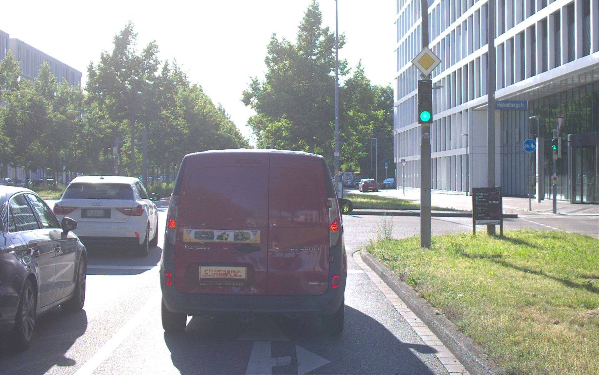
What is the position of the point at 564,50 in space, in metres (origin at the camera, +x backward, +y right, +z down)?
(-56.26, 14.03, -6.94)

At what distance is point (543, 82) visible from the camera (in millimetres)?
60043

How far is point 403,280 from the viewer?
14767 millimetres

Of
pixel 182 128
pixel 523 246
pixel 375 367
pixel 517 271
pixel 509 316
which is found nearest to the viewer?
pixel 375 367

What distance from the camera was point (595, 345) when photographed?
8.88 meters

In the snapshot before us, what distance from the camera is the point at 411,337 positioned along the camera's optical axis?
10.2 m

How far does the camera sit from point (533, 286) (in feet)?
44.8

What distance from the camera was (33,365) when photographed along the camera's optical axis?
8.58 m

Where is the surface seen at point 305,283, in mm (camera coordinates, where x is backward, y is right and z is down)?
(-9494, 69, 881)

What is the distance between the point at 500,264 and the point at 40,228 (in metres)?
8.67

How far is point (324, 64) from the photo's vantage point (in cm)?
6342

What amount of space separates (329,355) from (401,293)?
4.82 metres

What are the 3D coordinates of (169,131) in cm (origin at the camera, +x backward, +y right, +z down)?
(-6763, -810, -329)

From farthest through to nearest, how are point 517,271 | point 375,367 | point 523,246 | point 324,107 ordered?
point 324,107
point 523,246
point 517,271
point 375,367

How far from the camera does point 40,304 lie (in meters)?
9.40

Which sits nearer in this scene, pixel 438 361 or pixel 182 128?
pixel 438 361

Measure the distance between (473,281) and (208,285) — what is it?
5.31 m

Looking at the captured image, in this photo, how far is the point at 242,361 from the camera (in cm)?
892

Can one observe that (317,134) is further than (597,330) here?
Yes

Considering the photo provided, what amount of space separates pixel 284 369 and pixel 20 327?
2177 millimetres

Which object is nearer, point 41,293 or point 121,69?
point 41,293

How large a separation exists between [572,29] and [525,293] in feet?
142

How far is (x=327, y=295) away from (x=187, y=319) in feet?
4.30
